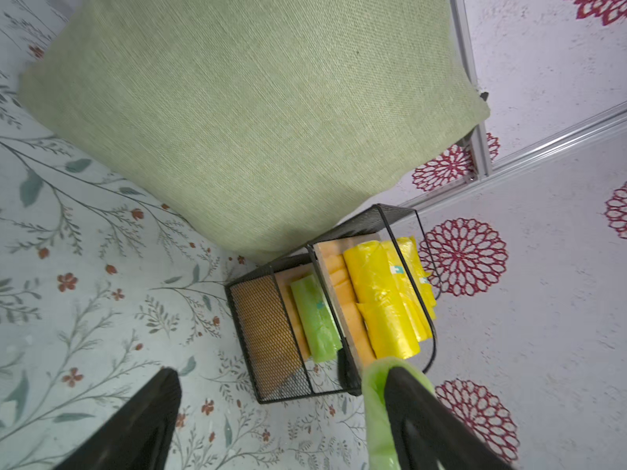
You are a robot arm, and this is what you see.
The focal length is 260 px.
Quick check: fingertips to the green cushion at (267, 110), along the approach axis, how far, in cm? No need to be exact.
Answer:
19
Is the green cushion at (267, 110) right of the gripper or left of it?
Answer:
left
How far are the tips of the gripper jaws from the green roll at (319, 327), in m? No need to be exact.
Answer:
0.37
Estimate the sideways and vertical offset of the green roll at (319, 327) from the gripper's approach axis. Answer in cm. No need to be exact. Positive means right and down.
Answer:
[5, 25]
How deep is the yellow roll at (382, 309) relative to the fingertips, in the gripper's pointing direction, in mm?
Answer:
175
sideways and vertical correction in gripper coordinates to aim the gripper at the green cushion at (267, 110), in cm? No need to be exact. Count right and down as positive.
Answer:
[-2, -7]
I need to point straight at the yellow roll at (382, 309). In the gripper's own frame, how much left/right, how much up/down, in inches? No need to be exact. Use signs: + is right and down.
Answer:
[4, 5]
